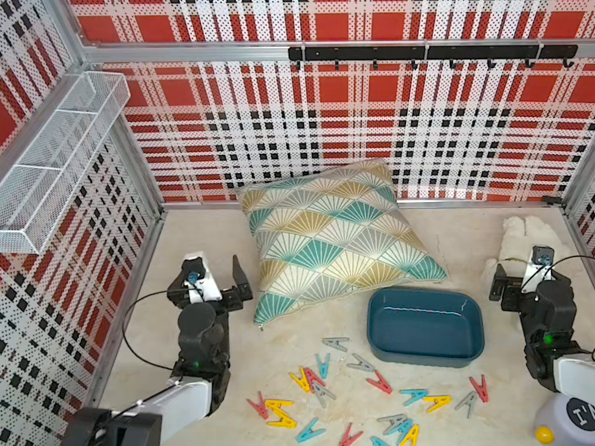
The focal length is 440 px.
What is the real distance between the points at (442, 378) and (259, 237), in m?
0.505
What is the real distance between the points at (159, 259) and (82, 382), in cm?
33.4
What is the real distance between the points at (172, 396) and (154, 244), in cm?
70.3
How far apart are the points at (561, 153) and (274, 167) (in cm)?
77.5
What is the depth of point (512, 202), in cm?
128.4
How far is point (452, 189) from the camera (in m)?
1.285
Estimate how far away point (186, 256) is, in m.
0.729
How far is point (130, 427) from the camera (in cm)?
45.7
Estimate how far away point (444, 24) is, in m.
0.900
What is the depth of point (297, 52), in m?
0.898
